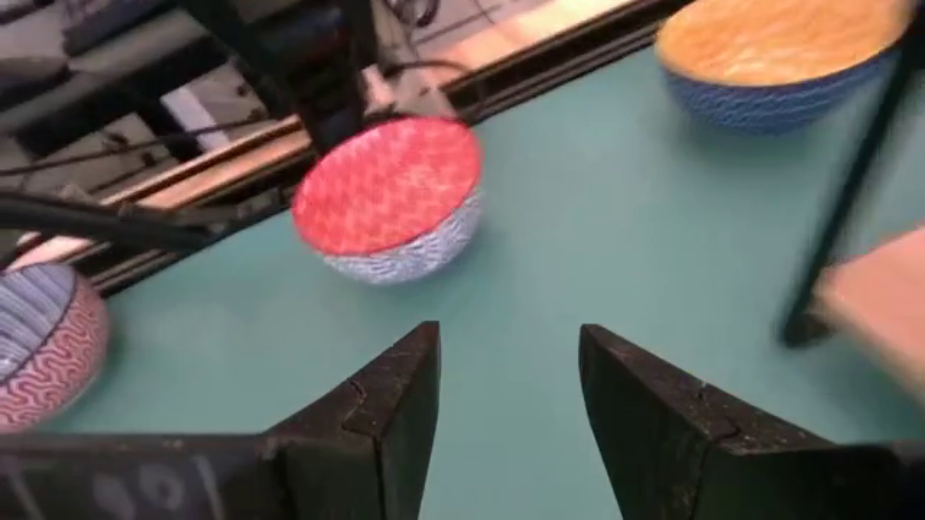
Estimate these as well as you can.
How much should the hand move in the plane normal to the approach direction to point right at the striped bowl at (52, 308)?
11.6in left and 3.4in down.

